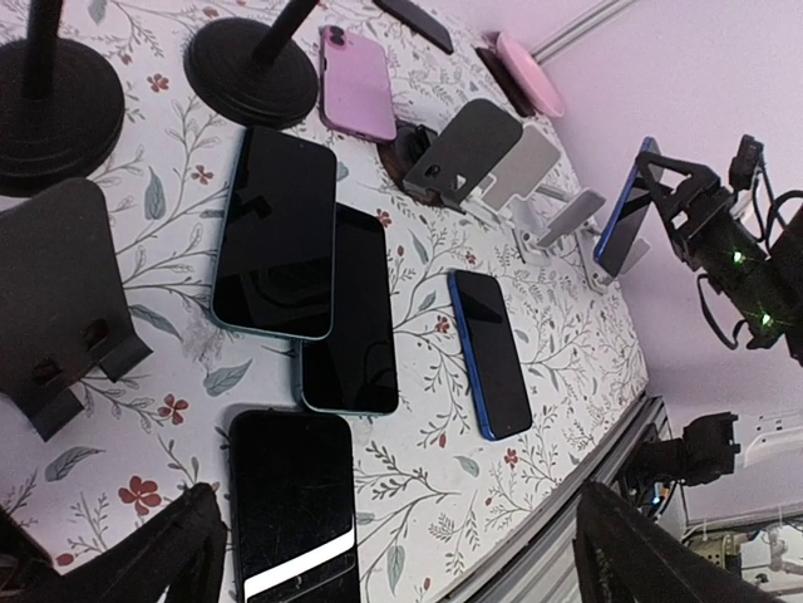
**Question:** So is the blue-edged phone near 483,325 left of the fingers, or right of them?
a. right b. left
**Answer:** a

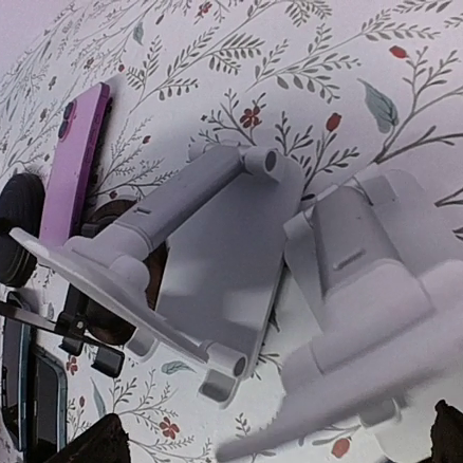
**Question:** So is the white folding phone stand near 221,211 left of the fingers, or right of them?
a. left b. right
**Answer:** a

